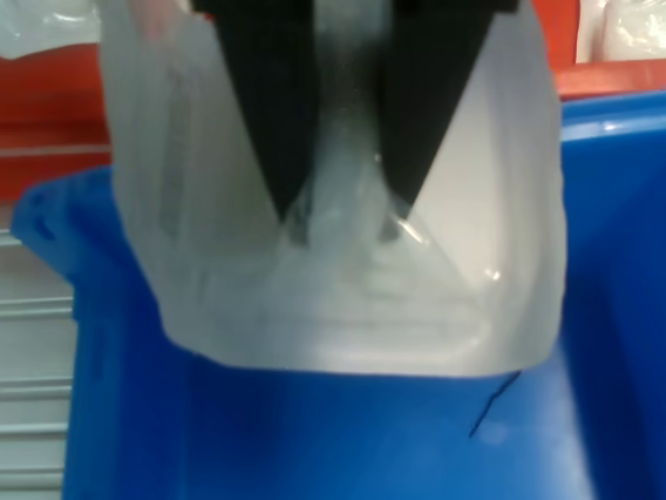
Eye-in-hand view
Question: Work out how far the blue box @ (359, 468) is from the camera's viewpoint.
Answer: Approx. 301 millimetres.

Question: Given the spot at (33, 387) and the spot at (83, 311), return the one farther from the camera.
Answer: The spot at (33, 387).

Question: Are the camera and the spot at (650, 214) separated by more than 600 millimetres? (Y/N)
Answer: N.

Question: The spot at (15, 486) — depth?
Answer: Approx. 316 millimetres.

